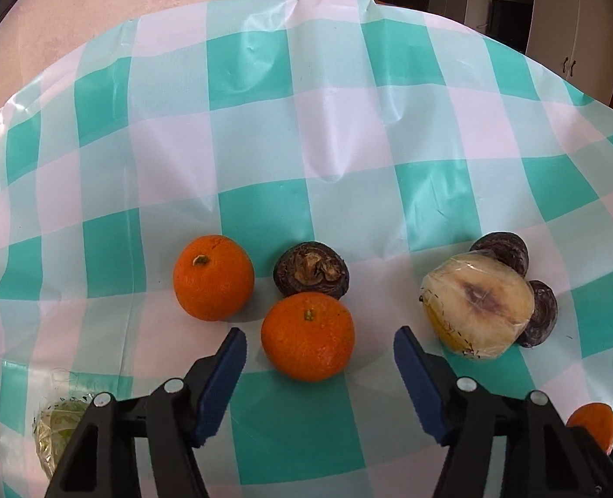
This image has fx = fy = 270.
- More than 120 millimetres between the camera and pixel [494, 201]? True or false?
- True
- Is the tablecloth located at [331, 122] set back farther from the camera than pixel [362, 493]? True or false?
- True
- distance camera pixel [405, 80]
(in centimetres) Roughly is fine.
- Around 15 centimetres.
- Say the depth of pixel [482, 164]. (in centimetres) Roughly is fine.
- Roughly 15 centimetres from the viewpoint.
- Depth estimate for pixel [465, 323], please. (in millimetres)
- Looks like 109 millimetres.
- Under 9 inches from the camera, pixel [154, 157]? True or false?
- True
